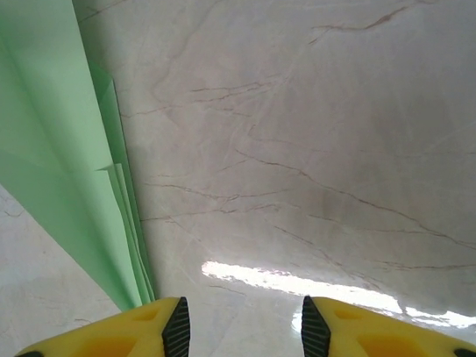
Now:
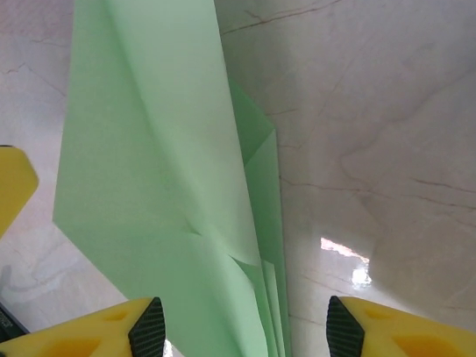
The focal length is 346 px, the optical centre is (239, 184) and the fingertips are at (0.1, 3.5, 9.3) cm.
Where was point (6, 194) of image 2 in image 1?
out of view
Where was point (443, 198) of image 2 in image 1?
[206, 97]
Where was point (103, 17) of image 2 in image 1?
out of view
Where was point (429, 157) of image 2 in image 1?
[195, 74]
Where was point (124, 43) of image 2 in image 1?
[6, 40]
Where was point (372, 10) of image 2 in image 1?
out of view
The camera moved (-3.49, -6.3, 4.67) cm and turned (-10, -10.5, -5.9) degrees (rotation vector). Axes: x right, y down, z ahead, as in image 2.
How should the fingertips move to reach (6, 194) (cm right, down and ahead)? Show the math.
Match in image 1: out of view, so can't triangulate
Depth by eye ≈ 10.5 cm
Right of the camera = (x − centre x) × depth ÷ focal length = (6 − 239) × 10.5 ÷ 346 = -7.1 cm
Down from the camera = (y − centre y) × depth ÷ focal length = (194 − 184) × 10.5 ÷ 346 = 0.3 cm
From the fingertips = (right, down, depth) − fingertips = (-7.1, 0.3, 10.5) − (0.1, 3.5, 9.3) = (-7.2, -3.2, 1.2) cm
Between the fingers? no
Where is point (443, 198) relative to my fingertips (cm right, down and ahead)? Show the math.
Match in image 1: (206, 97)
Lens distortion: small
With the camera's turn undone = (206, 97) rotated by (10, 10.5, 5.9) degrees = (283, 29)
Parallax in y = 29 − 198 = -169 px
Pixels from centre = 29 − 184 = -155 px
Depth = (focal length × move down − pixels from centre × move ahead) ÷ parallax = (346 × (-6.3) − (-155) × 4.67) ÷ (-169) = (-2179.8 − (-723.85)) ÷ (-169) = -1455.95 ÷ (-169) = 8.6 cm
Right of the camera = (x − centre x) × depth ÷ focal length = (443 − 239) × 8.6 ÷ 346 = 5.1 cm
Down from the camera = (y − centre y) × depth ÷ focal length = (198 − 184) × 8.6 ÷ 346 = 0.3 cm
From the fingertips = (right, down, depth) − fingertips = (5.1, 0.3, 8.6) − (0.1, 3.5, 9.3) = (5.0, -3.2, -0.7) cm
Between the fingers? no
